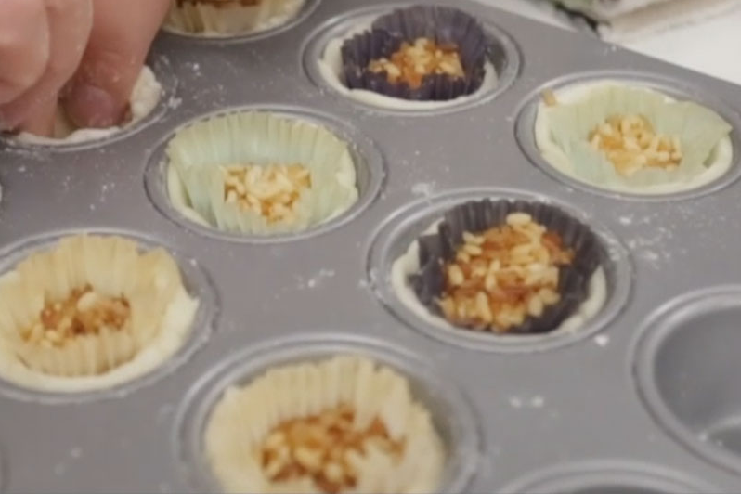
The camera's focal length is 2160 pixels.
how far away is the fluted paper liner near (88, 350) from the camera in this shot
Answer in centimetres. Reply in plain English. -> Depth: 40.7 centimeters.
